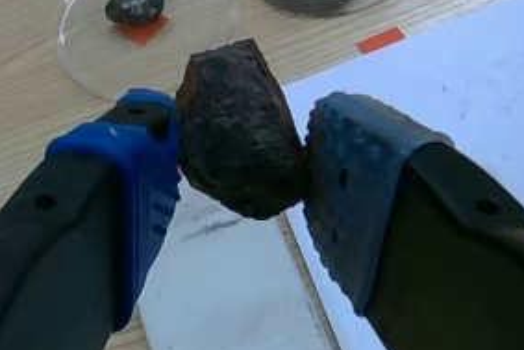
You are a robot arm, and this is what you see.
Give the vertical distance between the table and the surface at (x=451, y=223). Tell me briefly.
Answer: Its height is 17.4 cm.
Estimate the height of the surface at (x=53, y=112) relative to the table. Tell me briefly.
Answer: Its height is 0.0 cm.
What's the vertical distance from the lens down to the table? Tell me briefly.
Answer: The camera is at 27.4 cm.
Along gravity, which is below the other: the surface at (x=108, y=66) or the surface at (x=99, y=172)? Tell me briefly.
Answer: The surface at (x=108, y=66) is lower.
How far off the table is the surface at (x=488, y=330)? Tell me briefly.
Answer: Its height is 17.3 cm.
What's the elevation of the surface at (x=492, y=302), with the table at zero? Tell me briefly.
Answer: It's 17.6 cm up.
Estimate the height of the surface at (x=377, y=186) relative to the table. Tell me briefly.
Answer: Its height is 16.2 cm.
